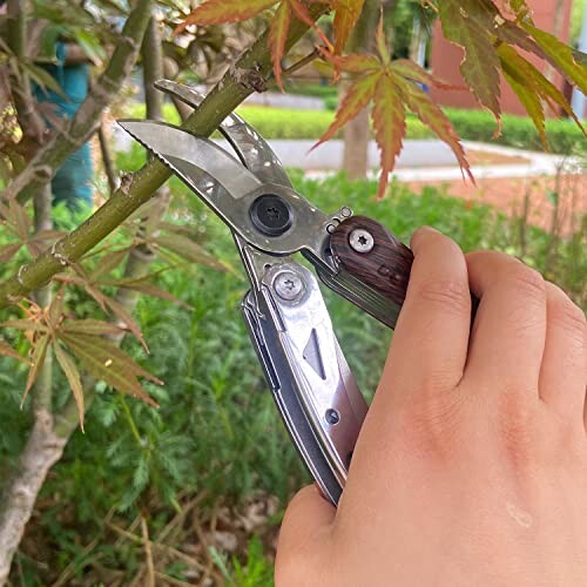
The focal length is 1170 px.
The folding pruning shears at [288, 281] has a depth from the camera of 44.0 cm.
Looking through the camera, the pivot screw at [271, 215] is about 43.9 cm away.
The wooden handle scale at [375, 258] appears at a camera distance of 42.7 cm.
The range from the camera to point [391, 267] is 42.8 cm.
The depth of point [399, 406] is 38.6 cm.
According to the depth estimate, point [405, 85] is 39.2 cm from the camera.
